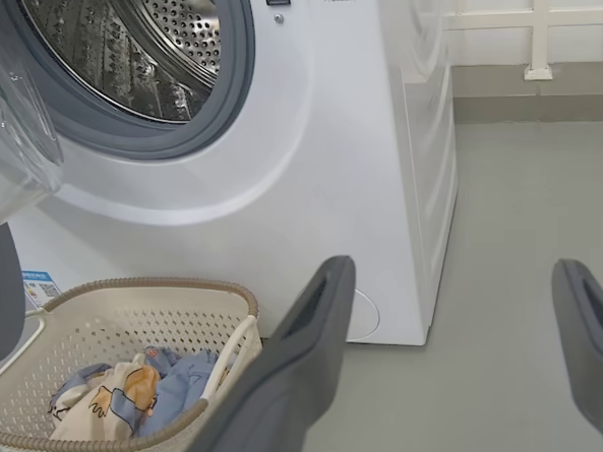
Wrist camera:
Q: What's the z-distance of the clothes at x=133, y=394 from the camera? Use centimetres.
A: The clothes at x=133, y=394 lies at roughly 62.6 cm from the camera.
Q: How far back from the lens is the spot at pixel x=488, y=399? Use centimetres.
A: The estimated depth of the spot at pixel x=488, y=399 from the camera is 56.6 cm.
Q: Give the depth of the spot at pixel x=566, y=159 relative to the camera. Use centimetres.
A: From the viewpoint of this photo, the spot at pixel x=566, y=159 is 95.4 cm away.
